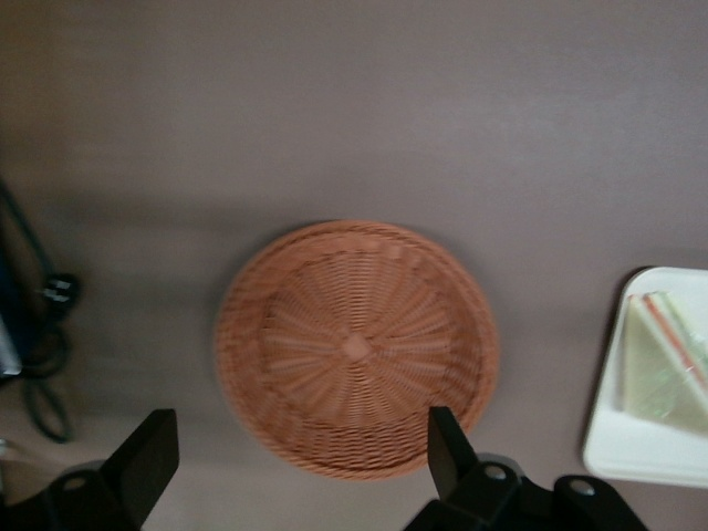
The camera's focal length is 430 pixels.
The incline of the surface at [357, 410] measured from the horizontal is 5 deg.
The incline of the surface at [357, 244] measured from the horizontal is 51 deg.
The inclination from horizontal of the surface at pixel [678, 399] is 2 deg.
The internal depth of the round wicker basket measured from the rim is 4.2 centimetres.
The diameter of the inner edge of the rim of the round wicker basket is 27.6 centimetres.
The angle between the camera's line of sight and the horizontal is 75 deg.
